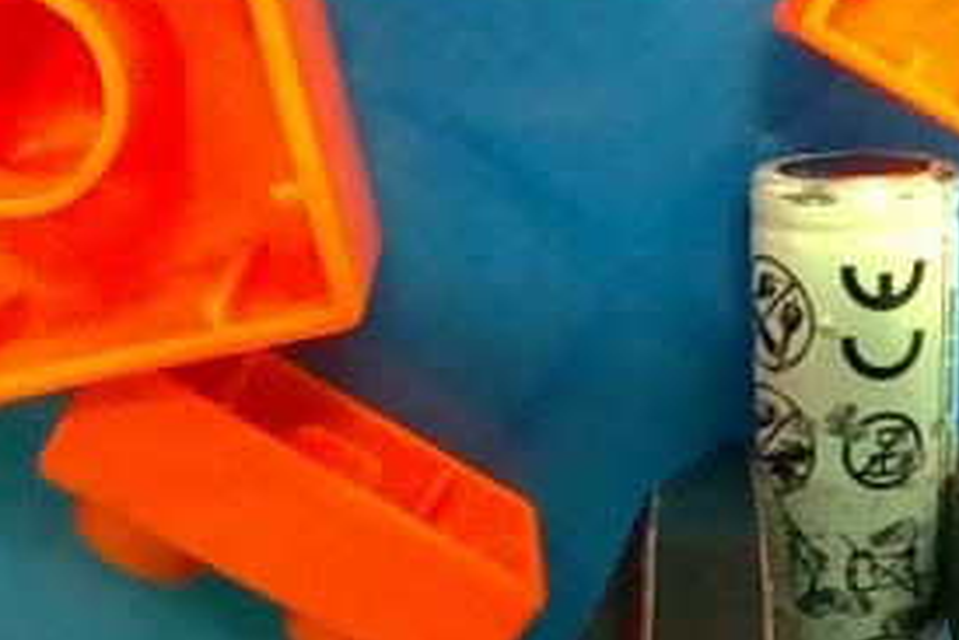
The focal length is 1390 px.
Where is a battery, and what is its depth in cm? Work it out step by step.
Position in the image: (855, 477)
Edges: (775, 494), (943, 494)
Size in pixels = 943 - 775 = 168 px
True size: about 1.1 cm
Distance = focal length * true size / size in pixels = 1390 * 1.1 / 168 = 9.1 cm
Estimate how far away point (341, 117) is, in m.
0.09
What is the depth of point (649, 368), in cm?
10.7
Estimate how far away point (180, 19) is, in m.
0.09
